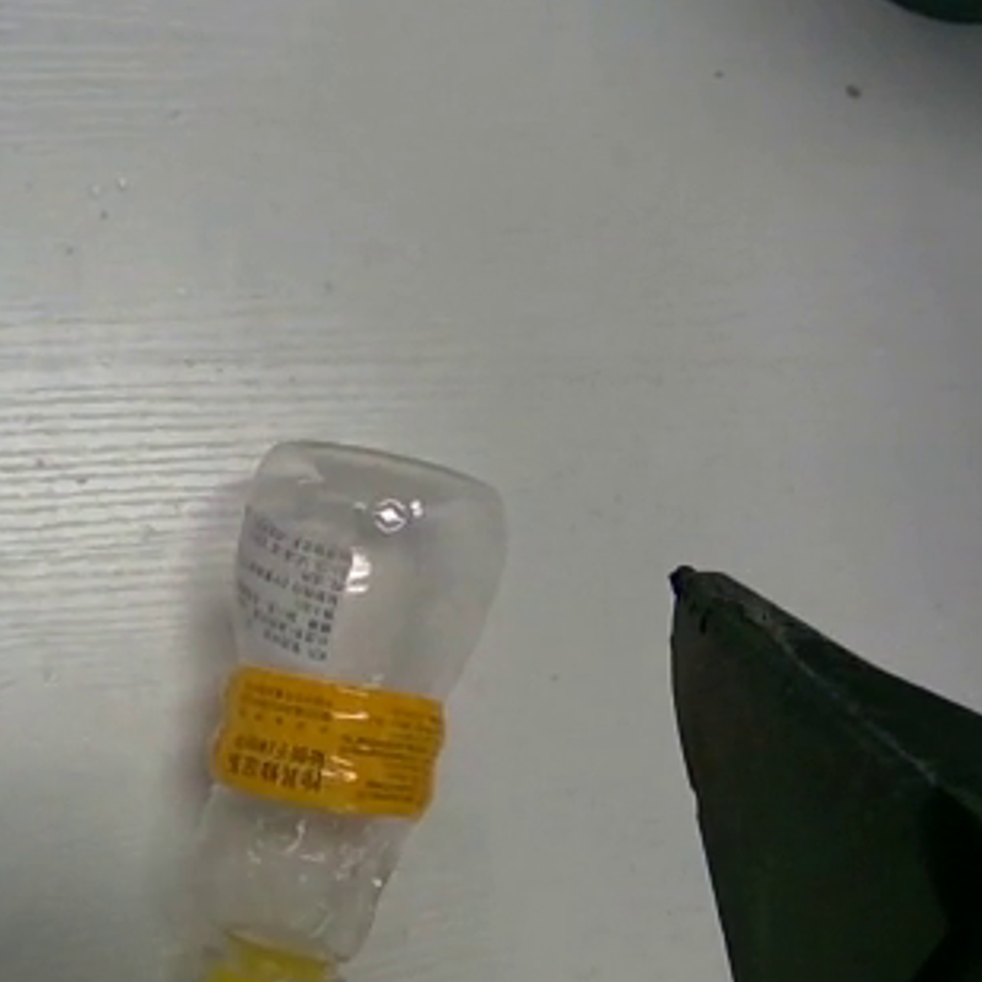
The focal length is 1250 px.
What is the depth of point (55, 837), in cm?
31.2
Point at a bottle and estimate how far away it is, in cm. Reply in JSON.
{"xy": [370, 554], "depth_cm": 29.1}
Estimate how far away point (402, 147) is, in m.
0.38
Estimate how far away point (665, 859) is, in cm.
36.3
